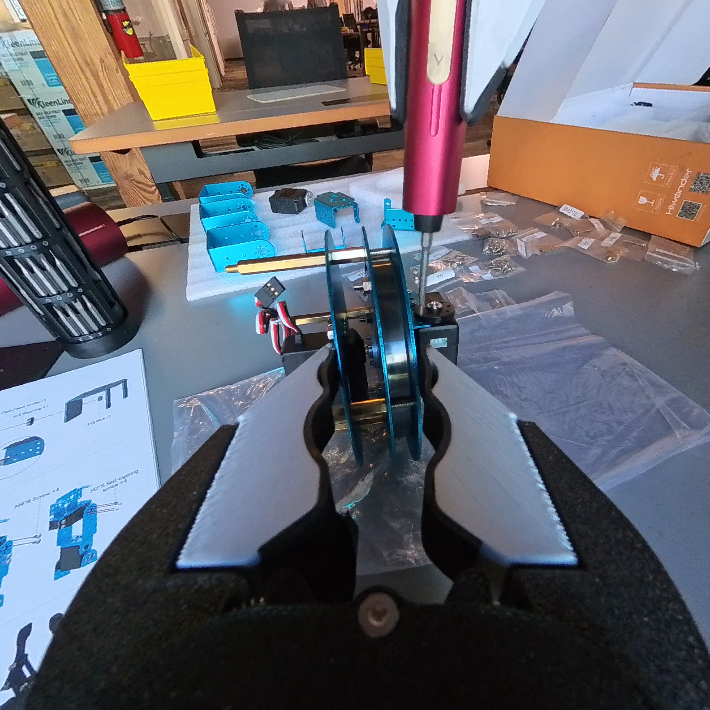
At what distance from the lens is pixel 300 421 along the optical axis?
0.306 feet

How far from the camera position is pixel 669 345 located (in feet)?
0.820

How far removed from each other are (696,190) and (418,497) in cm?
40.0

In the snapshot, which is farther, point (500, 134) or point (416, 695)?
point (500, 134)

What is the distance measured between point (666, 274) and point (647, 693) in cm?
39.4

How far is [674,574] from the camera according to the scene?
0.470 ft

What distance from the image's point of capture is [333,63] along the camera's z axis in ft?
5.724

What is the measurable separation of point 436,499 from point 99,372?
1.033 ft

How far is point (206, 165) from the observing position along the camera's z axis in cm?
117.4

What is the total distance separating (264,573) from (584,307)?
32.3cm

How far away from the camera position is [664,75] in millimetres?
561

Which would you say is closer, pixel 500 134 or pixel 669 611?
pixel 669 611

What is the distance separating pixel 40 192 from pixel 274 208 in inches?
10.96

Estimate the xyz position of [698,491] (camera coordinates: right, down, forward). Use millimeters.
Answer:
(179, 72, 169)

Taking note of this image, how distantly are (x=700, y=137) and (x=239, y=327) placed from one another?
22.29 inches

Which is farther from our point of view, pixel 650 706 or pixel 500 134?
pixel 500 134

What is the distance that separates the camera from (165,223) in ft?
1.625

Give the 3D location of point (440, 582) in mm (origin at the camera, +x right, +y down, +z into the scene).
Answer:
(39, 105, 155)

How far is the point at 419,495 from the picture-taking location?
7.31 inches

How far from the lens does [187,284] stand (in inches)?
15.76

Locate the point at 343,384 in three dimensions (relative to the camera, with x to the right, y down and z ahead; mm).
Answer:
(-4, 12, 136)
